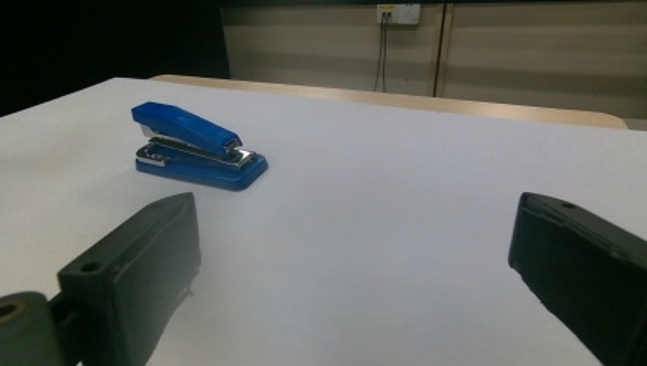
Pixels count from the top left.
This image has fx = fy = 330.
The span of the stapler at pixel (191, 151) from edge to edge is 6 centimetres.
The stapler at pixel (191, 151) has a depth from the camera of 30 centimetres.
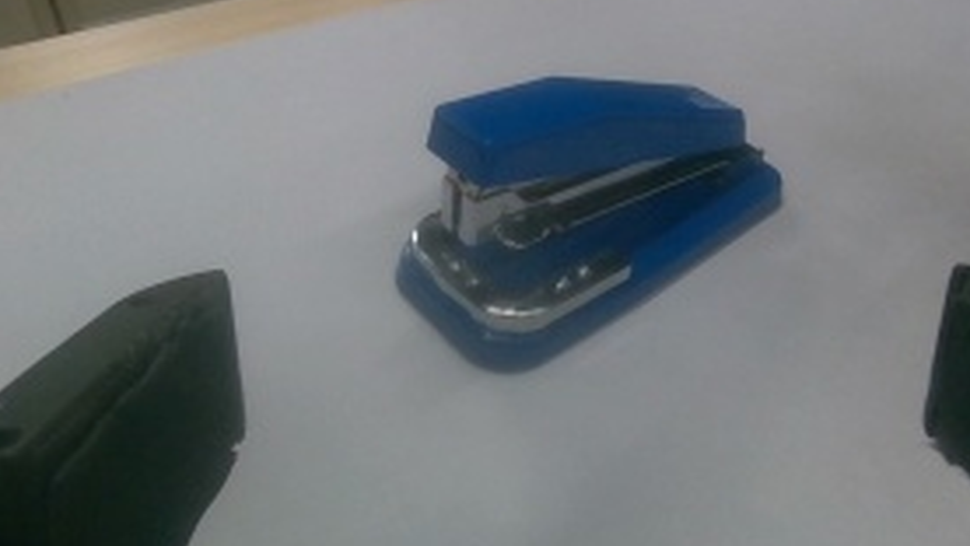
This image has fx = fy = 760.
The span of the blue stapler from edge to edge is 7 centimetres.
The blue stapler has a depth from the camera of 22 centimetres.
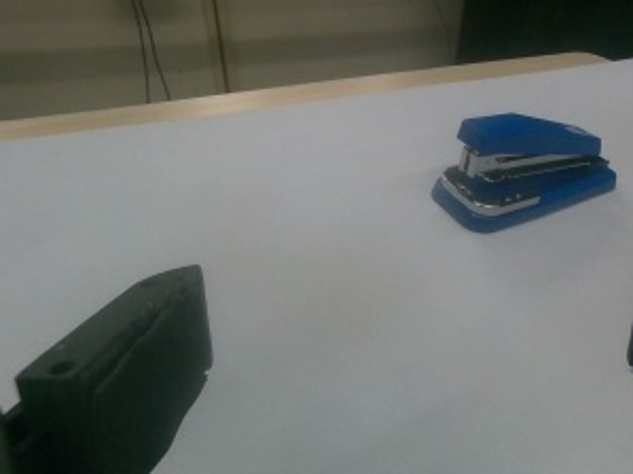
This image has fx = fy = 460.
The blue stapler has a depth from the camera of 29 centimetres.
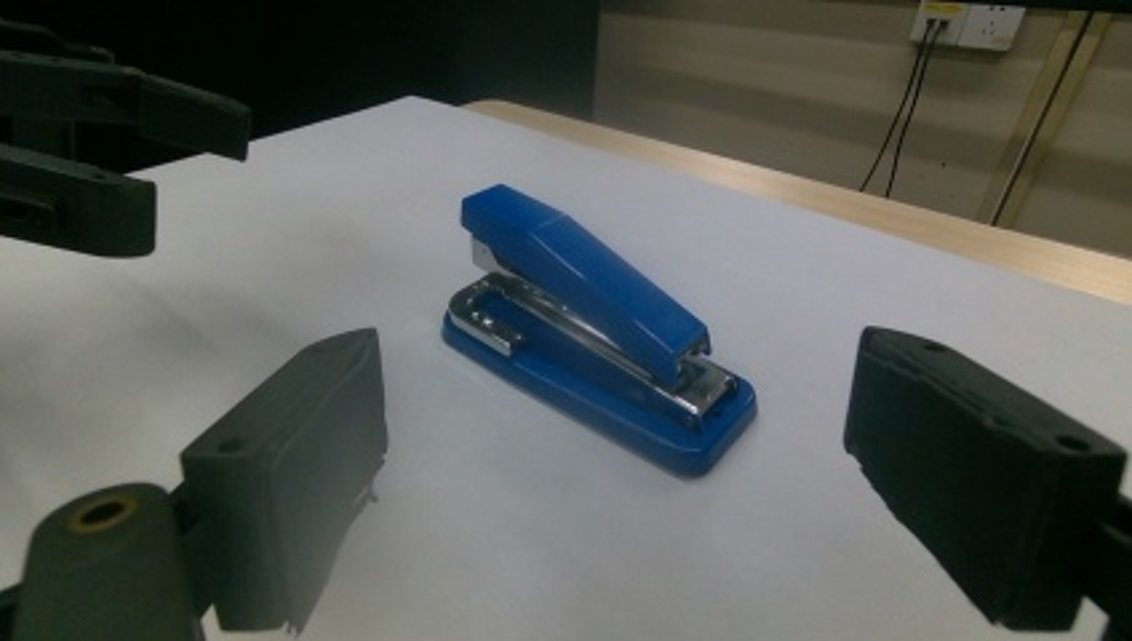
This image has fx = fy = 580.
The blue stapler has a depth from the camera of 22 centimetres.
